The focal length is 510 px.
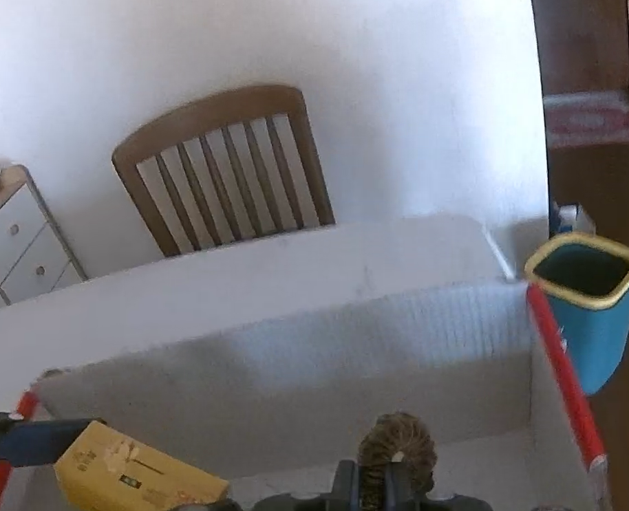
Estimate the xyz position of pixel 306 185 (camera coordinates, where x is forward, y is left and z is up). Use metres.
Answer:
(1.178, 0.020, 0.162)

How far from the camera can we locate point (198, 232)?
1.25 metres

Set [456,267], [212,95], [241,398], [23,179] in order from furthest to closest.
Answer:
[23,179] > [212,95] > [456,267] > [241,398]

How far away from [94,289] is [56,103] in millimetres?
812

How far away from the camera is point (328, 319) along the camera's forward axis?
0.762 feet

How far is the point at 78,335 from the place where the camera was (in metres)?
0.50

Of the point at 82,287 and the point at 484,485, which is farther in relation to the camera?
the point at 82,287

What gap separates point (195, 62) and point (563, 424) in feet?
3.67

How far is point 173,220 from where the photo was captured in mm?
1234

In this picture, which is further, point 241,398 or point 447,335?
point 241,398

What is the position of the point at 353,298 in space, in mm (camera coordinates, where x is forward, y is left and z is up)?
(414, -31, -34)

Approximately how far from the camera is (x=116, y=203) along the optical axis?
4.272 feet

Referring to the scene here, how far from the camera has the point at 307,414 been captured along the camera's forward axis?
265mm

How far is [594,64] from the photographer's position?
2.44 m

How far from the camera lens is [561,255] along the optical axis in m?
1.14

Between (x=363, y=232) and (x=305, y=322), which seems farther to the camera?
(x=363, y=232)

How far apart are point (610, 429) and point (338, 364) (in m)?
1.04

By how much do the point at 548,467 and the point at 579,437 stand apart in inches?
3.20

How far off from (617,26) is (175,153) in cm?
251.6

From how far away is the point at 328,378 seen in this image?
25.1cm

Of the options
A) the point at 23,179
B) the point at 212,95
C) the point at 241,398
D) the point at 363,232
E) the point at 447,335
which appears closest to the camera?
the point at 447,335

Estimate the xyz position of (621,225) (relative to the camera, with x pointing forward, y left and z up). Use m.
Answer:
(1.585, -1.072, 0.150)

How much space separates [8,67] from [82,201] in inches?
17.11
